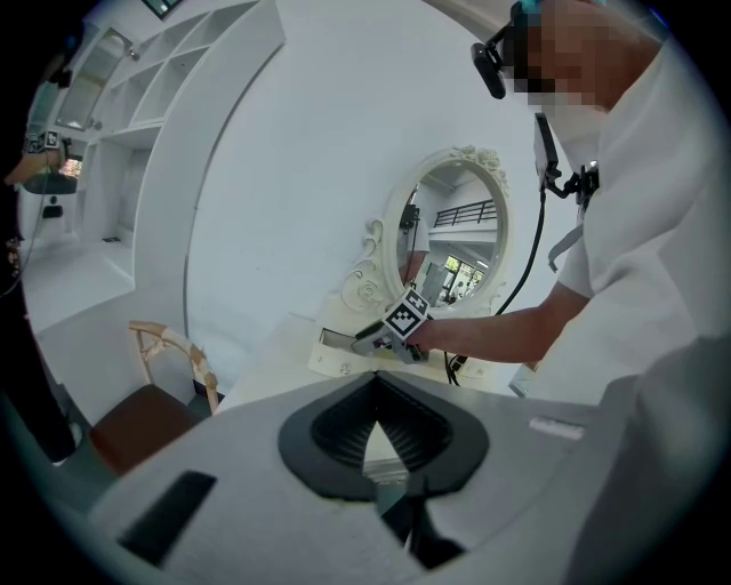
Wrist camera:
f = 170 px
* **nearest to cam (the point at 419,216|the drawer at 334,341):** the drawer at 334,341
* **depth of the point at 303,216:** 0.56 m
* **the point at 296,279 z distance from camera:** 0.62 m
* **farther from camera (the point at 299,178 vs the point at 433,289):** the point at 433,289
* **distance the point at 442,279 to the drawer at 334,341:** 0.50 m
* **the point at 442,279/the point at 358,161 closer to camera:** the point at 358,161
* **the point at 299,178 → the point at 419,216 length:** 0.45 m
